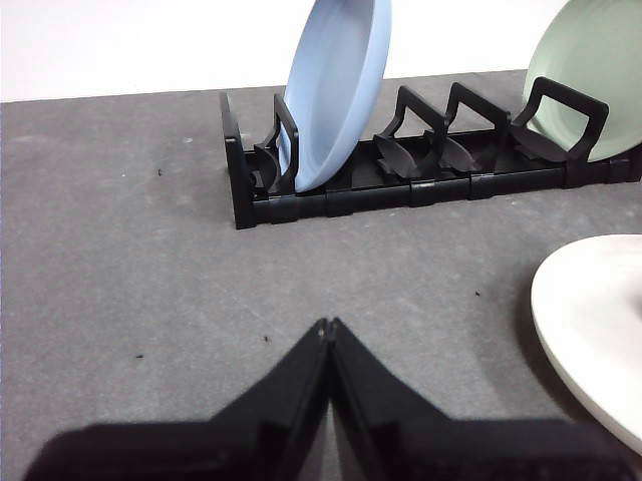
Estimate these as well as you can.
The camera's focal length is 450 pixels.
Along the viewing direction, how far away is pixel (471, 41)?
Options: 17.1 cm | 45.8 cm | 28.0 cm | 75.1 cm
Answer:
75.1 cm
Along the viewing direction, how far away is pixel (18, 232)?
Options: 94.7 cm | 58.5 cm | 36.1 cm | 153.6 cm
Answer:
36.1 cm
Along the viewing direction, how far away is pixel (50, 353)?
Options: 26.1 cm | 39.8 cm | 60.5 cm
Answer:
26.1 cm
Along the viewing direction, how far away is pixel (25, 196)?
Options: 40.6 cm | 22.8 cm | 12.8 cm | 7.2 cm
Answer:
40.6 cm
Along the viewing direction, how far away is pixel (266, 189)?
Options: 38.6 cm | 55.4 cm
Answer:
38.6 cm
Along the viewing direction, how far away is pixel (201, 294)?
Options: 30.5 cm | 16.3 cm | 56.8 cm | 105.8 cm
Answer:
30.5 cm
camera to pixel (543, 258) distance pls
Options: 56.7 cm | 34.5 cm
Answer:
34.5 cm
